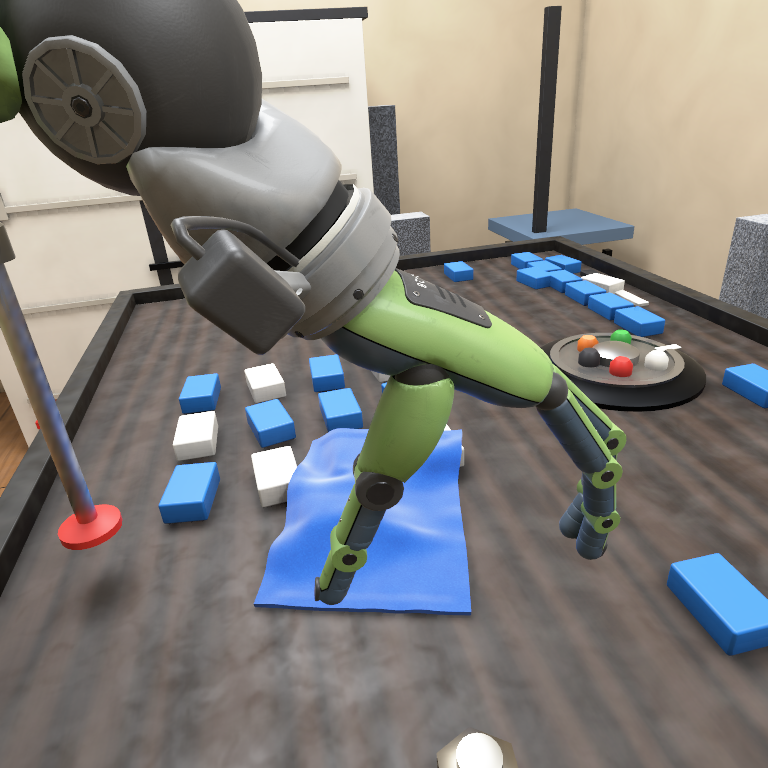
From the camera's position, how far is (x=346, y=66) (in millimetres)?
1848

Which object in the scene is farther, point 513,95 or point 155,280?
point 513,95

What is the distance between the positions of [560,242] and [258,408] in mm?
1053

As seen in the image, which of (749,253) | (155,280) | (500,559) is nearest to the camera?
(500,559)

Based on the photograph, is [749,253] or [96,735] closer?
[96,735]

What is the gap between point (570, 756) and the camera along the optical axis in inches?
15.43

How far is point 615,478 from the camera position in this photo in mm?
271

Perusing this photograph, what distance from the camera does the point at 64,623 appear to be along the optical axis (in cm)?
52.2

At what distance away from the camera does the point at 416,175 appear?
8.783 feet

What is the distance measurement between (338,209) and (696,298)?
107.7 centimetres

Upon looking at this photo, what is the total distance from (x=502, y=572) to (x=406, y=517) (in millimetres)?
114

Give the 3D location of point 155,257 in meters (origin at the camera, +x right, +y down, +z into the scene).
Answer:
(-0.790, -0.437, 1.961)

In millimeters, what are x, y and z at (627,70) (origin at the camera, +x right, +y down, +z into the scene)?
(1003, -1292, 2337)

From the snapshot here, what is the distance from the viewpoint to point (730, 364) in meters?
0.896

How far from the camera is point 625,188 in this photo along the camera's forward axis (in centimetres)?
247.0

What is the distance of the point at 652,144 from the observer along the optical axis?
7.434 feet

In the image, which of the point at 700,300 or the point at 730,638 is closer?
the point at 730,638

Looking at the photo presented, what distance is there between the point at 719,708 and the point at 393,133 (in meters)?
2.210

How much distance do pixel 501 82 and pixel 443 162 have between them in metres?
0.426

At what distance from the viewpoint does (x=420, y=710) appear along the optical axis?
1.403 feet

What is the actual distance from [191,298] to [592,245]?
293.3 centimetres

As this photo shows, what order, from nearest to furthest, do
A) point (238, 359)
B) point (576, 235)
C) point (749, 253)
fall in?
point (238, 359) < point (749, 253) < point (576, 235)

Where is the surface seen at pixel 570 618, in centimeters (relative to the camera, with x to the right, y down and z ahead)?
(16.2, 20.4, 49.2)
